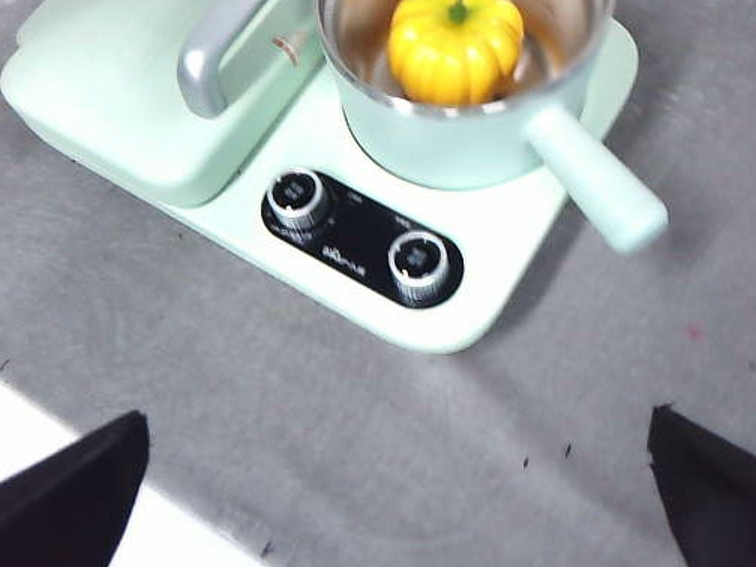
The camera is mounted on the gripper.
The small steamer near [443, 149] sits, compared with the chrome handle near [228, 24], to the right in the photo.
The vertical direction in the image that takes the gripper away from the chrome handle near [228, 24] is down.
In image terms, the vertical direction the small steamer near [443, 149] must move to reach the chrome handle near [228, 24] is up.
